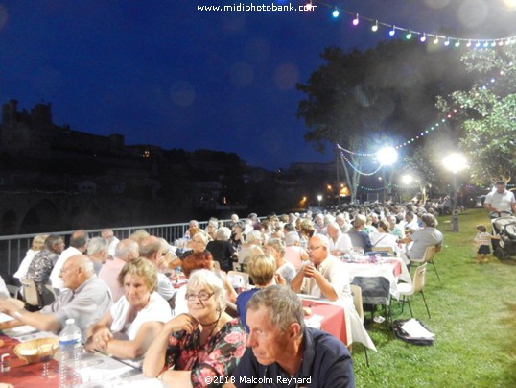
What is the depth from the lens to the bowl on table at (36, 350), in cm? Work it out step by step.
Edges: (14, 352), (58, 346)
Physical span parallel to the image plane ≈ 27.3 cm
Apparent span = √((58 - 14)² + (352 - 346)²) = 44 px
Focal length ≈ 340 px
Distance = focal length × physical span / apparent span = 340 × 27.3 / 44 = 211.0 cm
